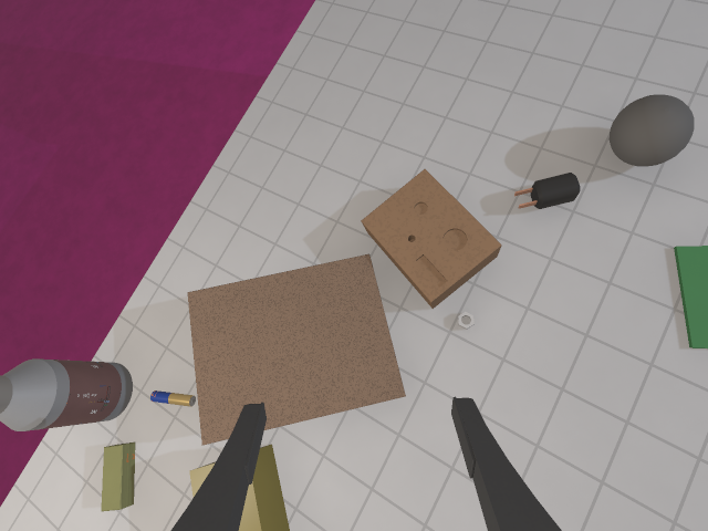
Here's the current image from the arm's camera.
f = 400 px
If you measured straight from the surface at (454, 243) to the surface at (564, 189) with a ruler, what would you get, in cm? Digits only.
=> 10
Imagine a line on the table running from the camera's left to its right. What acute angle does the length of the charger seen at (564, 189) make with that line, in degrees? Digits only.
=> 10
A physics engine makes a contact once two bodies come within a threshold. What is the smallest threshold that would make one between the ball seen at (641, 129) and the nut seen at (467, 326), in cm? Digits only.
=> 18
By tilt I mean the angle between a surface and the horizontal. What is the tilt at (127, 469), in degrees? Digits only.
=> 89
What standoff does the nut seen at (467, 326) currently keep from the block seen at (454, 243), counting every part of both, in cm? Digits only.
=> 2
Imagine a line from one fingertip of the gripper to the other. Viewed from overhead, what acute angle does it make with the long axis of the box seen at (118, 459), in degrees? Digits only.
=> 83
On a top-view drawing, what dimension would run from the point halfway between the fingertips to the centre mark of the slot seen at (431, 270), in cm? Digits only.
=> 10
